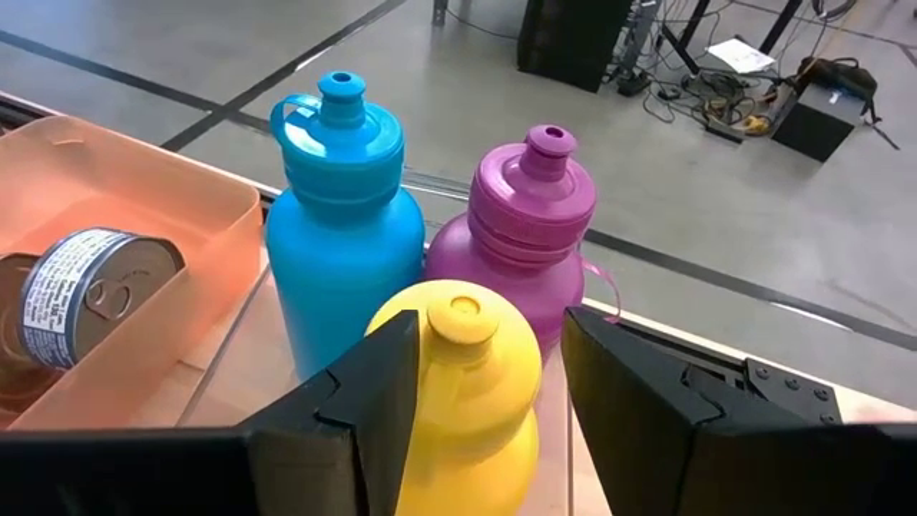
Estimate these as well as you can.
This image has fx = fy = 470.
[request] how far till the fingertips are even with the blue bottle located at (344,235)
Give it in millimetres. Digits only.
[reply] 87
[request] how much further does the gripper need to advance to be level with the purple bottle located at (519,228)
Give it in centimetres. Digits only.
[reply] 6.4
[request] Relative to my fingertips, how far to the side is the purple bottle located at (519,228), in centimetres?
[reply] 1.2 to the right
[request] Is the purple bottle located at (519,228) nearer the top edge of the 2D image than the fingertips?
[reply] yes
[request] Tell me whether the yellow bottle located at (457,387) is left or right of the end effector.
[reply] left
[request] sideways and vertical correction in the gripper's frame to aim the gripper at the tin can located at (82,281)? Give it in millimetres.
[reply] 196 to the left, 38 down
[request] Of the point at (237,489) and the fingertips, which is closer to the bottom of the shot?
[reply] the point at (237,489)
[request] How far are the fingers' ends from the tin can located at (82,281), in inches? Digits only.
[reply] 9.0
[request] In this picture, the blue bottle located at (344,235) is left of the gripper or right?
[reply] left
